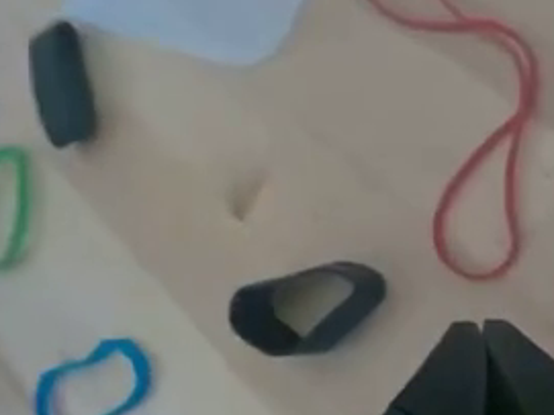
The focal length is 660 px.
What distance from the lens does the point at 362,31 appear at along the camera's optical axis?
243 mm

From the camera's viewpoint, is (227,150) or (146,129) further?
(146,129)

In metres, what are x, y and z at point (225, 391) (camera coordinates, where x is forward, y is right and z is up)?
(0.265, -0.019, -0.072)

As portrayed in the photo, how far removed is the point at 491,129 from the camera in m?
0.21

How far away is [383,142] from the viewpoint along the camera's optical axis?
23.2cm

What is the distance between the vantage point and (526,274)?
19.3cm

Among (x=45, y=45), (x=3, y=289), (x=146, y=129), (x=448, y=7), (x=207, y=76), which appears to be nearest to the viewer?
(x=448, y=7)

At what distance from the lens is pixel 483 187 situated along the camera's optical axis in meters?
0.20

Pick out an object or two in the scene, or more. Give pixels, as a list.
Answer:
- red band (530, 105)

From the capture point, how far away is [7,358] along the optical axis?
0.36 metres

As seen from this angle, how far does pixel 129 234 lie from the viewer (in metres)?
0.31

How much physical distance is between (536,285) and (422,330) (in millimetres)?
42

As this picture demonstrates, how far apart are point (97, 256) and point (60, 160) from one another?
55 mm

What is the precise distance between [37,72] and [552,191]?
24.8 centimetres

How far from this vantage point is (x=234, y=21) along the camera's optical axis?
0.28 meters

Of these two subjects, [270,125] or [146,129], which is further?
[146,129]

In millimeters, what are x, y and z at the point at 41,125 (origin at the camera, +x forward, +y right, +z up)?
(334, -104, 37)

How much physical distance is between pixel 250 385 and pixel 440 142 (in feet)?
0.38
